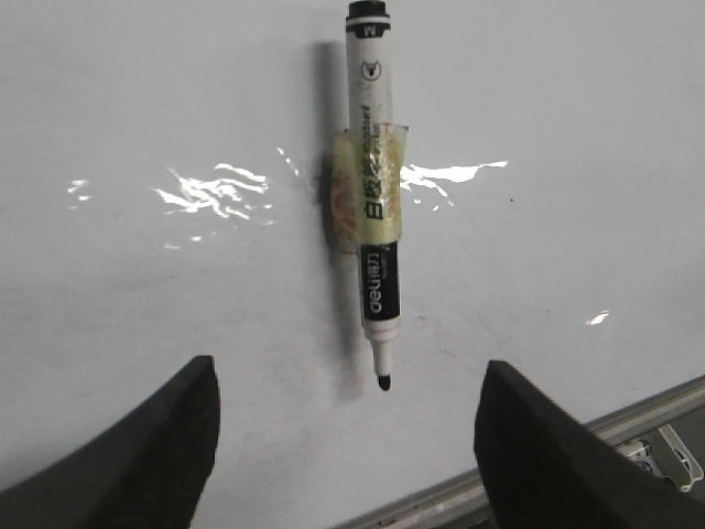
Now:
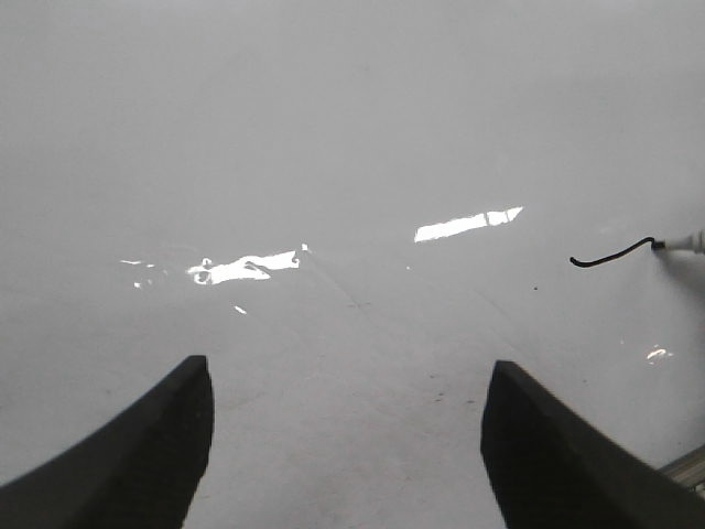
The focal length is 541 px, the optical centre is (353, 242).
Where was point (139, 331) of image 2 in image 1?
[39, 173]
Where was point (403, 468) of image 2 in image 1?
[353, 381]
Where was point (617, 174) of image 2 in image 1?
[630, 85]
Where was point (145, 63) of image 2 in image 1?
out of view
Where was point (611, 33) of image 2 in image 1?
out of view
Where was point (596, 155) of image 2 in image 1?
[612, 58]
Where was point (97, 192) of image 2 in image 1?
out of view
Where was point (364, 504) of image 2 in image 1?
[304, 415]
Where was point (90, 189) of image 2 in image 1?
out of view
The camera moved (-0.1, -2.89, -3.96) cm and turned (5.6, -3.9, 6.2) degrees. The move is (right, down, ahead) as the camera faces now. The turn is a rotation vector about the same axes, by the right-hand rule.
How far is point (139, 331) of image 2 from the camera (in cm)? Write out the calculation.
Same point in image 1: (39, 173)
Lens distortion: small
Without the rotation = (39, 173) rotated by (-5.6, 3.9, -6.2) degrees = (85, 259)
Parallax in y = 259 - 331 = -72 px
Pixels from centre = 259 - 242 = 17 px
Depth = (focal length * move down - pixels from centre * move ahead) / parallax = (541 * (-2.89) - 17 * (-3.96)) / (-72) = (-1563.49 - (-67.32)) / (-72) = -1496.17 / (-72) = 20.8 cm
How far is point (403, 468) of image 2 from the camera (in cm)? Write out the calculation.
Same point in image 1: (353, 381)
Lens distortion: small
Without the rotation = (353, 381) rotated by (-5.6, 3.9, -6.2) degrees = (409, 437)
Parallax in y = 437 - 468 = -31 px
Pixels from centre = 437 - 242 = 195 px
Depth = (focal length * move down - pixels from centre * move ahead) / parallax = (541 * (-2.89) - 195 * (-3.96)) / (-31) = (-1563.49 - (-772.2)) / (-31) = -791.29 / (-31) = 25.5 cm
